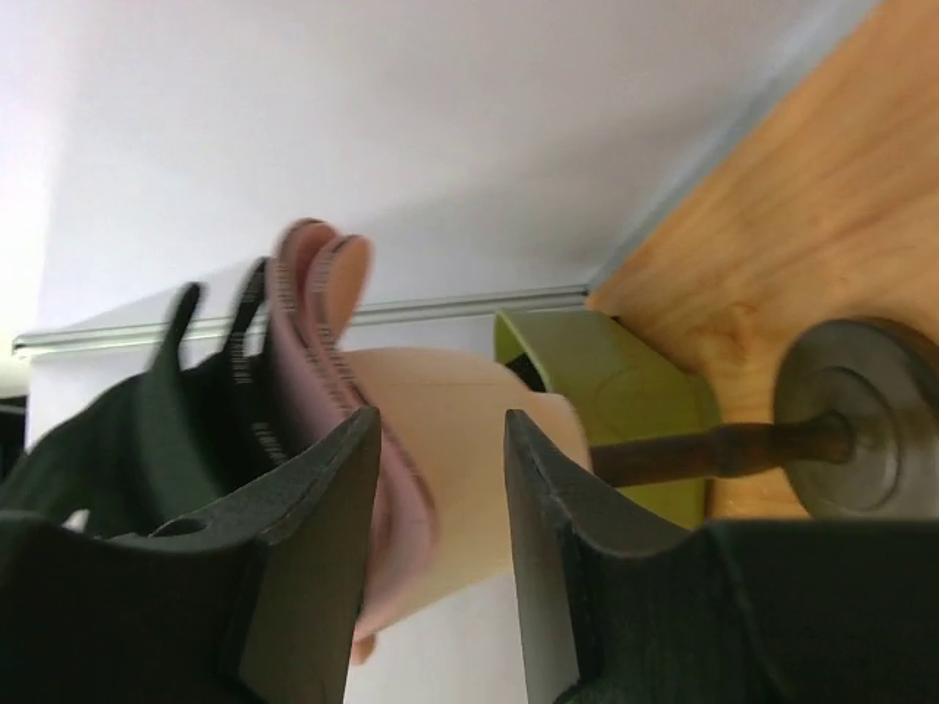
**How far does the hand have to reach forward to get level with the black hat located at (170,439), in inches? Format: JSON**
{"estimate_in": 0.8}

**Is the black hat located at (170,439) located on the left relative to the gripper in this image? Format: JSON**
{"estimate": true}

